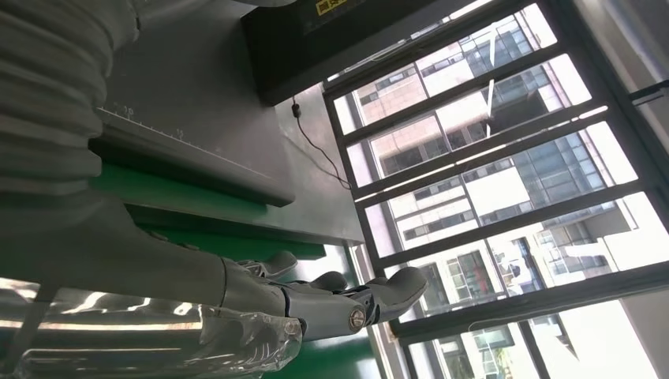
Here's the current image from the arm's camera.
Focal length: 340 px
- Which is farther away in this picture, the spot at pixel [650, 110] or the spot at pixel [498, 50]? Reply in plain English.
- Checking the spot at pixel [650, 110] against the spot at pixel [498, 50], the farther from the camera turns out to be the spot at pixel [498, 50].
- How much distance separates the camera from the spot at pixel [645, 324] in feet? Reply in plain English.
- The camera is separated from the spot at pixel [645, 324] by 5.9 feet.
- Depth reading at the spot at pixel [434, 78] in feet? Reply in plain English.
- The camera sees the spot at pixel [434, 78] at a depth of 8.1 feet.
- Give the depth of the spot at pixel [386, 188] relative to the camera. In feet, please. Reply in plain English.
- The spot at pixel [386, 188] appears at a camera distance of 8.3 feet.
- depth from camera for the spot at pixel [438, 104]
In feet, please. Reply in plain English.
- Looking through the camera, the spot at pixel [438, 104] is about 7.9 feet away.
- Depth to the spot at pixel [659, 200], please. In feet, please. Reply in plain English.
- Along the camera's viewing axis, the spot at pixel [659, 200] is 5.9 feet out.
